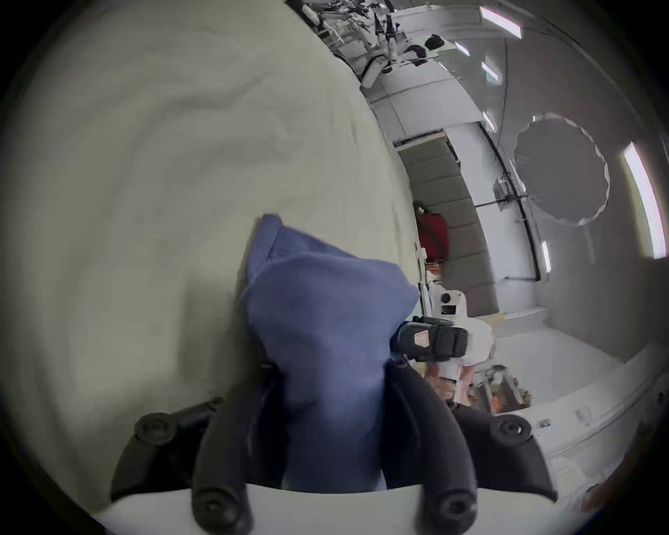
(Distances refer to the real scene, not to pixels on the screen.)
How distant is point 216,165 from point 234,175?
0.013 metres

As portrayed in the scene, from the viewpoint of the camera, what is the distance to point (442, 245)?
86.3cm

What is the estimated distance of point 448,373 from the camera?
23.7 cm

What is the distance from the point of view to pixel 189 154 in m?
0.071

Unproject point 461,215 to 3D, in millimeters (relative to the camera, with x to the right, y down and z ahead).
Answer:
(683, -284, 911)

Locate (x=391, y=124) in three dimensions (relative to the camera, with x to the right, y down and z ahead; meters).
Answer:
(0.840, -2.141, 2.368)

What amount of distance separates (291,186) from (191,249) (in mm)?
91

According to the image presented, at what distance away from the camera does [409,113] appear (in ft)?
7.258

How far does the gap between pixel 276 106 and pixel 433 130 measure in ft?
9.671

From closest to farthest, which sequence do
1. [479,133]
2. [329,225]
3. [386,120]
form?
[329,225], [386,120], [479,133]

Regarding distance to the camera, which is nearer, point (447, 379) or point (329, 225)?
point (329, 225)

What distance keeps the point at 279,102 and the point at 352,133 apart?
0.224 m

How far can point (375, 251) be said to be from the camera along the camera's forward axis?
0.915 ft

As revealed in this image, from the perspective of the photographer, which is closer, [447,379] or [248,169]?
[248,169]

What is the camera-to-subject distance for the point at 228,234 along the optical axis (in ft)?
0.294

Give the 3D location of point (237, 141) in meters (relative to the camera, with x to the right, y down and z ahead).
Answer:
(-0.061, -0.080, 0.099)

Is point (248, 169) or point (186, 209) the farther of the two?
point (248, 169)

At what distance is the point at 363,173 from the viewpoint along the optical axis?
0.319m

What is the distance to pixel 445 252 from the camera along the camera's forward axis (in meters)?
0.862

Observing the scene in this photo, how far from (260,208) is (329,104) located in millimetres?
286

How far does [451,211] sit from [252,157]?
110.7 centimetres

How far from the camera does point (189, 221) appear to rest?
0.072m

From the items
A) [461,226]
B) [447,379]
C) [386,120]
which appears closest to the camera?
[447,379]
